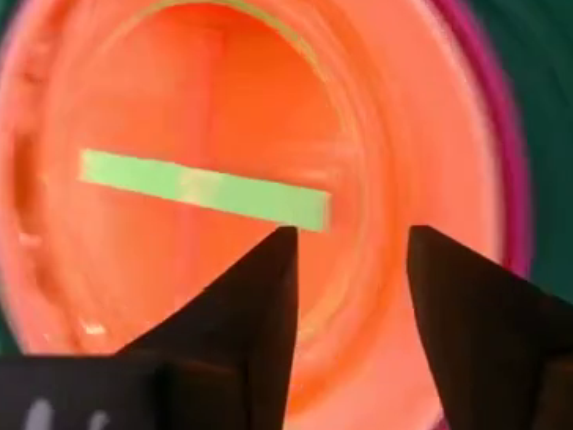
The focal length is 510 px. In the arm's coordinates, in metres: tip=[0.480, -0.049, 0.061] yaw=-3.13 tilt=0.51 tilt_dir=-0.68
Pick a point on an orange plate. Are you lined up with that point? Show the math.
Orange plate: at (229, 46)
Going straight down, the gripper lands at: (371, 247)
Offset right in the picture: about -0.045 m
Offset up in the picture: about 0.053 m
Picture right, in the arm's axes = (cos(yaw), sin(yaw)) = (cos(-3.13), sin(-3.13)) = (-1.000, -0.012)
Picture up, in the arm's axes = (-sin(yaw), cos(yaw)) = (0.012, -1.000)
Move = offset right * picture right + offset up * picture up = -0.045 * (-1.000, -0.012) + 0.053 * (0.012, -1.000) = (0.046, -0.052) m
Goal = tip + move = (0.480, -0.049) + (0.046, -0.052) = (0.526, -0.101) m
Length of the move = sqrt(0.046^2 + (-0.052)^2) = 0.069 m
Lined up (within 0.02 m)? 0.069 >= 0.02, so no
